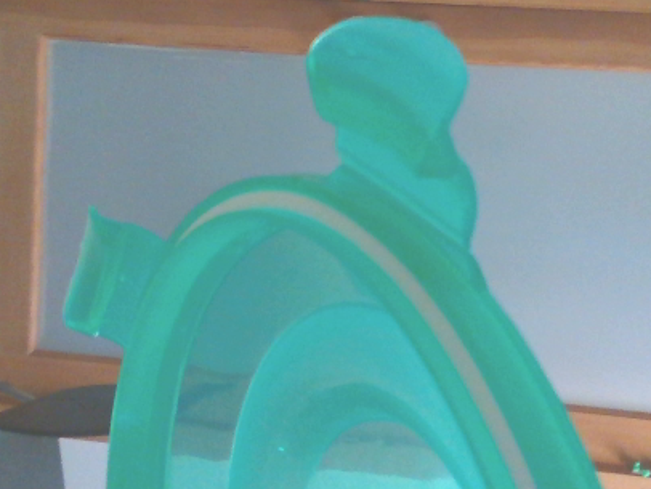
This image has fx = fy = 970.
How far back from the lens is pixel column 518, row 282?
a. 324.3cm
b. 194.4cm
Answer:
b
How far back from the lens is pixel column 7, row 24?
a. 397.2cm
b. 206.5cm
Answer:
b
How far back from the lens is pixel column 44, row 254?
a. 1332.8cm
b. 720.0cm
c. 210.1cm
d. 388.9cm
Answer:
c
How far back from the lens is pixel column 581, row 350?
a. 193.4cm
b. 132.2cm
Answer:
a
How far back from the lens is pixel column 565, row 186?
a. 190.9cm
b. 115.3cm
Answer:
a
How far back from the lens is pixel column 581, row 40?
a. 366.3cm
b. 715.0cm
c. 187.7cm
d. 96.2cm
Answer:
c
